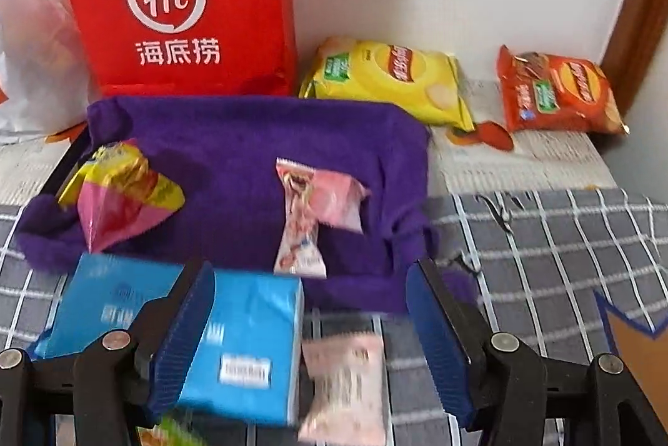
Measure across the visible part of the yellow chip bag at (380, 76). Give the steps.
Physical size ~ 17.3 cm
Endpoints: (313, 61), (464, 96)
Size in pixels = sqrt((464 - 313)**2 + (96 - 61)**2) = 155 px
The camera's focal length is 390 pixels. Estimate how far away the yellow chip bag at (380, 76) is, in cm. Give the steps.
Distance from the camera = focal length * physical size / size in pixels = 390 * 17.3 / 155 = 43.5 cm
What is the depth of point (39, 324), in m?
0.236
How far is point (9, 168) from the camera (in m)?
0.369
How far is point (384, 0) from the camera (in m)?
0.419
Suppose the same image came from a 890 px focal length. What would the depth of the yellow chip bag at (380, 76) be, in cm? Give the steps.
Distance from the camera = focal length * physical size / size in pixels = 890 * 17.3 / 155 = 99.3 cm
